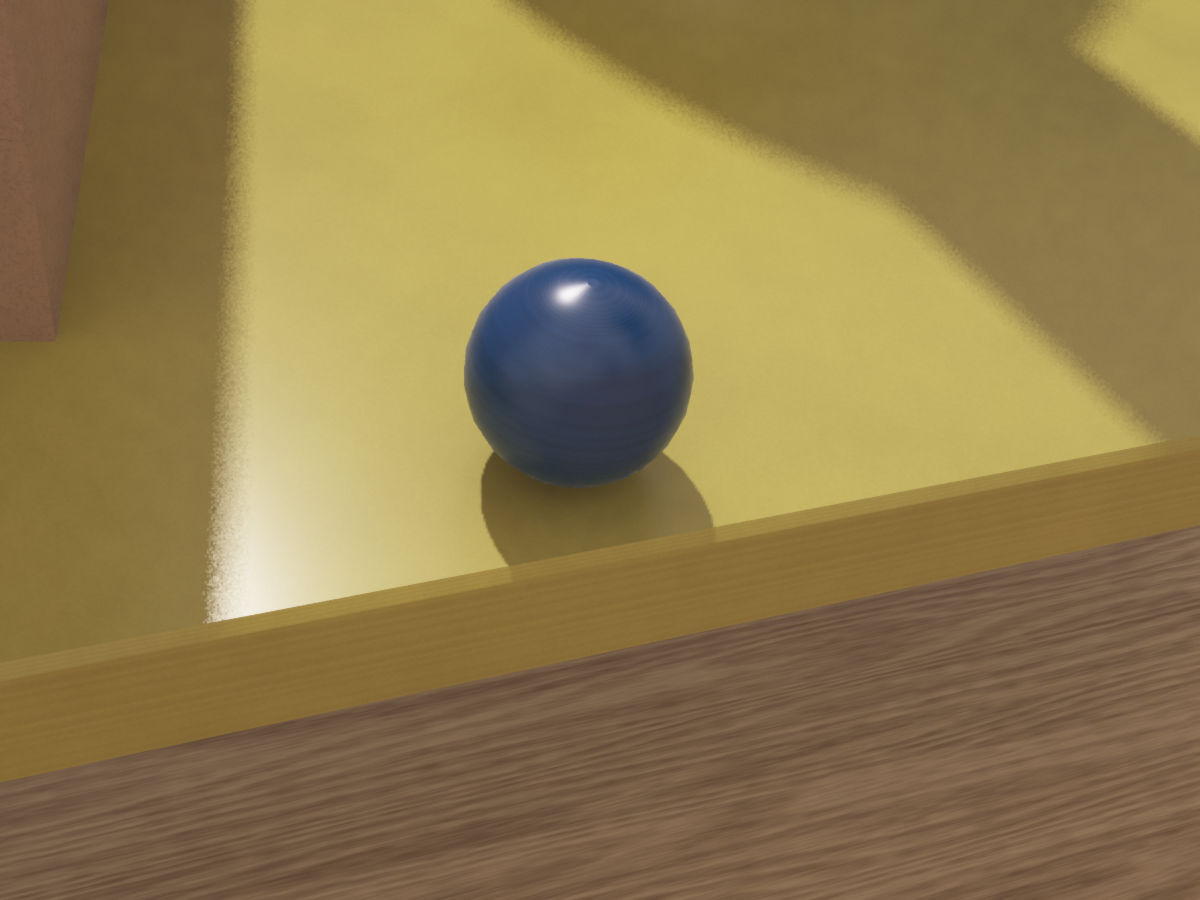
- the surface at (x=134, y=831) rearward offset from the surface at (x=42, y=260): 96.7 cm
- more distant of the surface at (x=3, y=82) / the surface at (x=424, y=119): the surface at (x=424, y=119)
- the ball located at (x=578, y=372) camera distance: 24.3 cm
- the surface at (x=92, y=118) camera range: 33.2 cm
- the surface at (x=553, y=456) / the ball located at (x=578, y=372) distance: 1.6 cm
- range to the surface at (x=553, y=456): 25.0 cm
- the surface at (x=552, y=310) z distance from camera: 24.6 cm
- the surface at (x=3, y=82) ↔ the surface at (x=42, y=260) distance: 3.6 cm
